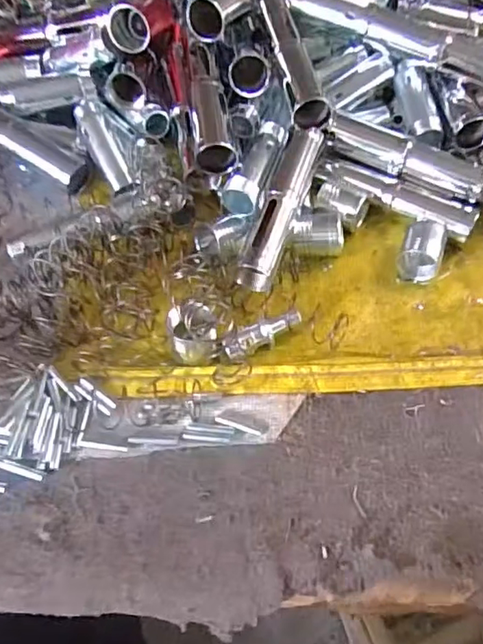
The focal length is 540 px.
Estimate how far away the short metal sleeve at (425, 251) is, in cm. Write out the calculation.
Endpoints: (422, 220), (422, 283)
Actual span ≈ 4.4 cm
Apparent span = 283 - 220 = 63 px
Depth = focal length * actual span / apparent span = 540 * 4.4 / 63 = 37.7 cm
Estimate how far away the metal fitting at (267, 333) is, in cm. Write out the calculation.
Endpoints: (224, 352), (301, 314)
Actual span ≈ 5.4 cm
Apparent span = sqrt((301 - 224)^2 + (352 - 314)^2) = 86 px
Depth = focal length * actual span / apparent span = 540 * 5.4 / 86 = 33.9 cm
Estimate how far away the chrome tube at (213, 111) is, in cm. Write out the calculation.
Endpoints: (205, 46), (216, 175)
Actual span ≈ 9.3 cm
Apparent span = sqrt((216 - 205)^2 + (175 - 46)^2) = 129 px
Depth = focal length * actual span / apparent span = 540 * 9.3 / 129 = 38.9 cm
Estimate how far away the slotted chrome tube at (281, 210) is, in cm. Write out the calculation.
Endpoints: (313, 127), (248, 289)
Actual span ≈ 11.7 cm
Apparent span = sqrt((313 - 248)^2 + (289 - 127)^2) = 175 px
Depth = focal length * actual span / apparent span = 540 * 11.7 / 175 = 36.1 cm
